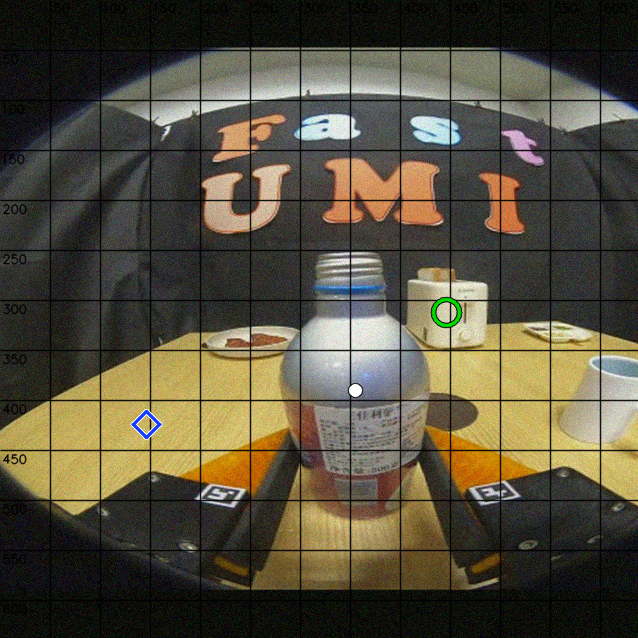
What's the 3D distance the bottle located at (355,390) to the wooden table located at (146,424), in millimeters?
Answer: 269 millimetres
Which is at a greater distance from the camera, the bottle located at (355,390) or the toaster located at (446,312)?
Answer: The toaster
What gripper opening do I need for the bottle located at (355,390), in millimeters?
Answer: 56 millimetres
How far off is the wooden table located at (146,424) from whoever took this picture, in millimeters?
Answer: 233 millimetres
